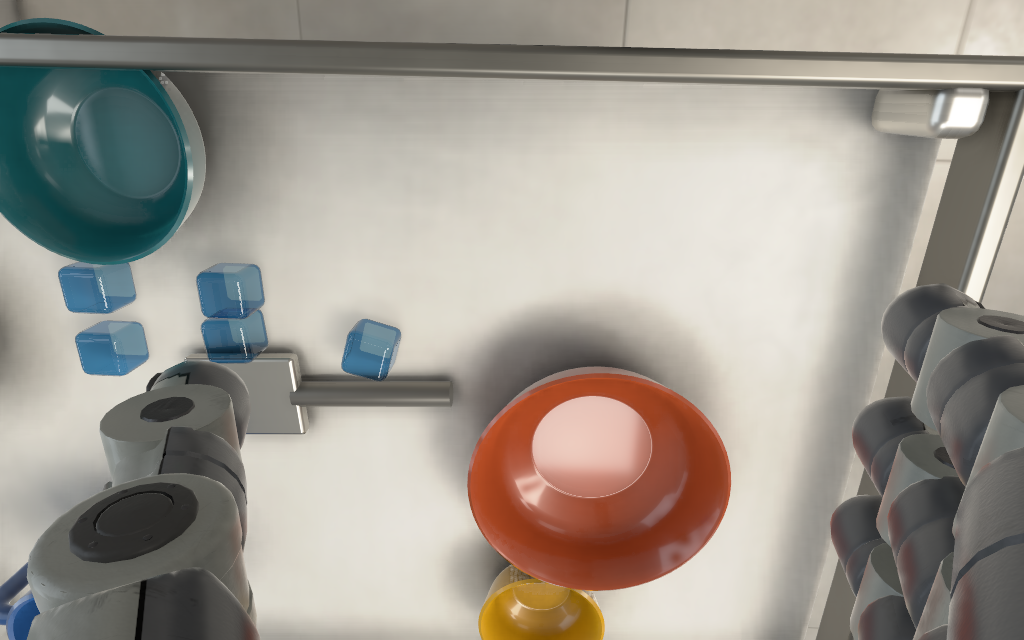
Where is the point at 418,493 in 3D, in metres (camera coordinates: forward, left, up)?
(0.405, 0.064, -0.120)

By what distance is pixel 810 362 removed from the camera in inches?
14.03

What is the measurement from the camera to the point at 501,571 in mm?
426

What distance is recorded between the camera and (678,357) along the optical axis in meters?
0.359

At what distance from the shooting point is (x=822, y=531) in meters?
0.400

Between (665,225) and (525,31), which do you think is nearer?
(665,225)

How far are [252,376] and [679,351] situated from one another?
0.263 metres

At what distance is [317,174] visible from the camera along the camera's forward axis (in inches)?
13.01

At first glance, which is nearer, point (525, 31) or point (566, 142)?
point (566, 142)

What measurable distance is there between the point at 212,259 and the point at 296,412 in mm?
106

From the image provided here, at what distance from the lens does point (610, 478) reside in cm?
38.5

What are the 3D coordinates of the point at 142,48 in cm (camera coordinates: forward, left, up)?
(26.3, 16.5, 12.1)

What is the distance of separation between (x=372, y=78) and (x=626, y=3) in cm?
91.1

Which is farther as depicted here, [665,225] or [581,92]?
[665,225]

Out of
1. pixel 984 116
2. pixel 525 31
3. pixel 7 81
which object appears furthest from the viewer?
pixel 525 31

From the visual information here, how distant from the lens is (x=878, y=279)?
1.103 ft

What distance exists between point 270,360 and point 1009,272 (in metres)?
1.434

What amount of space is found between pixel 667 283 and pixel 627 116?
97 mm

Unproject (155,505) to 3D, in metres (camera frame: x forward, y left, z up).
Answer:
(0.095, 0.058, -0.030)

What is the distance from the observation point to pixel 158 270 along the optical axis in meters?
0.356

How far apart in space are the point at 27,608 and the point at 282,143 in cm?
31.0

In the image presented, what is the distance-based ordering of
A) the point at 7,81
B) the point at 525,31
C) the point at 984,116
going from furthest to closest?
the point at 525,31
the point at 7,81
the point at 984,116

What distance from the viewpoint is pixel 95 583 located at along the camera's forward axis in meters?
0.083
